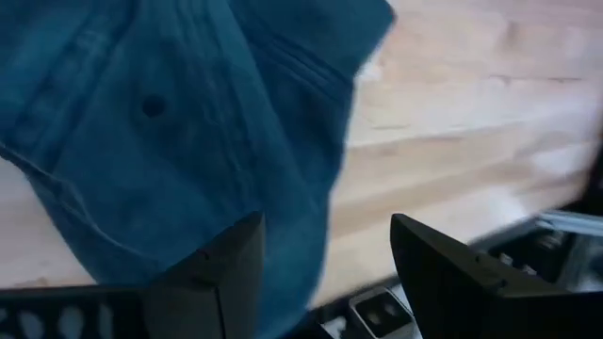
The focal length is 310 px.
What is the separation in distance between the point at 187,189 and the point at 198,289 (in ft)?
0.423

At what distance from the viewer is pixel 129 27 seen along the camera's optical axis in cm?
14.0

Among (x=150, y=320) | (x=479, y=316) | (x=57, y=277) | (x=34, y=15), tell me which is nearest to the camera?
(x=150, y=320)

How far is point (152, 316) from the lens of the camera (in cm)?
3.9

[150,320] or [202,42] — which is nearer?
[150,320]

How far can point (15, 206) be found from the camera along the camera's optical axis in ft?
0.491

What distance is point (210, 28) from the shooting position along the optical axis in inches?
5.92

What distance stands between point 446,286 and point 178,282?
0.197 feet

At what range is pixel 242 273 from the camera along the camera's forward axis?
7.4cm

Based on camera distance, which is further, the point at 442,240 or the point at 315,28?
the point at 315,28

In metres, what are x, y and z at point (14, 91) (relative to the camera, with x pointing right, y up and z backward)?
(-0.121, 0.034, -0.126)

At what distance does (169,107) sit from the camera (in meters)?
0.159

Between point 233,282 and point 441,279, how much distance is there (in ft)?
0.162

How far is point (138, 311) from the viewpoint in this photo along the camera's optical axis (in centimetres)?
3.6

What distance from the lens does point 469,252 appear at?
0.074 m

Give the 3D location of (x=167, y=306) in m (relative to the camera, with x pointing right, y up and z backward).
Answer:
(-0.019, -0.019, -0.043)
